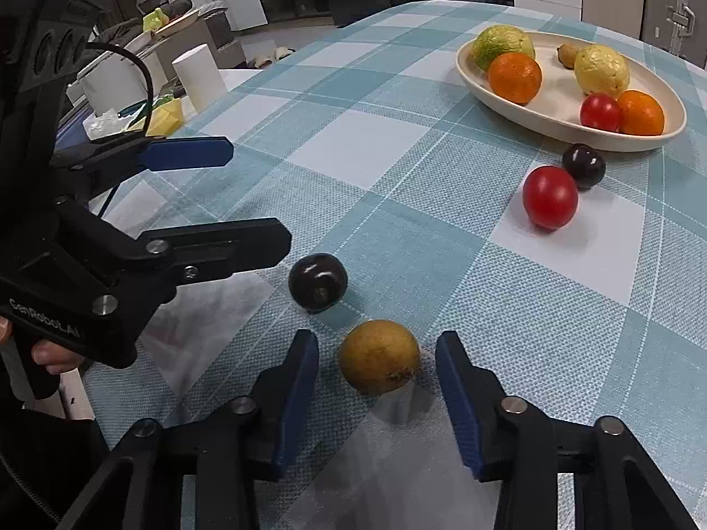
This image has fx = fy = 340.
So that the arms' paths don't cross, which object should the left-hand arm in the image handle, the black fruit at (x=317, y=278) or the red tomato at (x=547, y=191)?
(A) the red tomato (B) the black fruit
Answer: B
Poking the red tomato at (x=547, y=191) so it moves toward the image's vertical centre line: right or left side?
(A) left (B) right
Answer: B
Viewing this photo on a small screen that starts at the top and scrolls down, which of the black fruit at (x=317, y=278) or the red tomato at (x=547, y=191) comes into view last?
(A) the black fruit (B) the red tomato
Answer: A
If you index the photo as a matrix with rows counted from the top, does the black fruit at (x=317, y=278) sit in a later row than the red tomato at (x=547, y=191)?
(A) no (B) yes
Answer: B
